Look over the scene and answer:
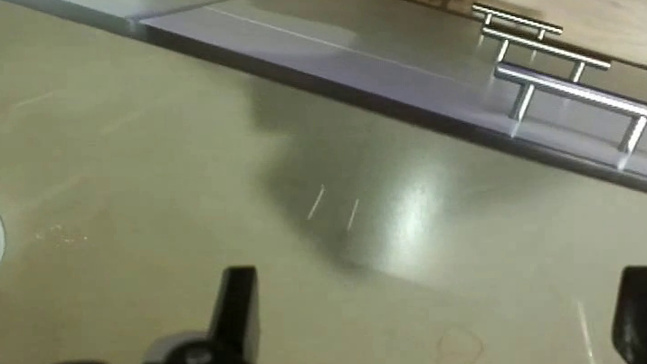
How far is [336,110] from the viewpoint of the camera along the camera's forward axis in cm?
35.2

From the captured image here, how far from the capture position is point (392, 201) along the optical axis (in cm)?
36.3

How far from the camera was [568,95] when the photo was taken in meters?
0.442

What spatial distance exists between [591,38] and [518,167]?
3.205 ft

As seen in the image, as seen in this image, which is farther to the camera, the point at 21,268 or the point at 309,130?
the point at 21,268

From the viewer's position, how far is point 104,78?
0.370 m

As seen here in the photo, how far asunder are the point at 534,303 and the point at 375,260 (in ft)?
0.301

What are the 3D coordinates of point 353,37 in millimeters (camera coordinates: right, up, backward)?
(27, 130, -614)

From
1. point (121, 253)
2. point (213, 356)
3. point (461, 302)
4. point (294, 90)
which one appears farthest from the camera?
point (121, 253)

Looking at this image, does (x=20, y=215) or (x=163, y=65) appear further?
(x=20, y=215)

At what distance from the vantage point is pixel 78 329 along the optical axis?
429mm

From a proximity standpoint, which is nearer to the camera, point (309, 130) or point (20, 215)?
point (309, 130)

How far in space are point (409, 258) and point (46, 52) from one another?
23.1 centimetres

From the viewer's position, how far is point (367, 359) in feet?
1.307

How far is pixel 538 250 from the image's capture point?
358 mm

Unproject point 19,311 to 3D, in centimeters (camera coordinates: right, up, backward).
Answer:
(-20.2, -8.6, -43.3)

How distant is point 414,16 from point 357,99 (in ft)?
2.158

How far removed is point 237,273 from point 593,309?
274 millimetres

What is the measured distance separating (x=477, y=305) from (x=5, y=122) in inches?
11.51

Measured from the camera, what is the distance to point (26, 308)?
0.430 m

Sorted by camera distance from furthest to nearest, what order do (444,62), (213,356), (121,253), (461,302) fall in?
(444,62)
(121,253)
(461,302)
(213,356)

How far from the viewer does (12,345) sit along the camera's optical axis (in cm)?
44.3

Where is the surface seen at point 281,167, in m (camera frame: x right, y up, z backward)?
(-0.023, 0.008, -0.368)
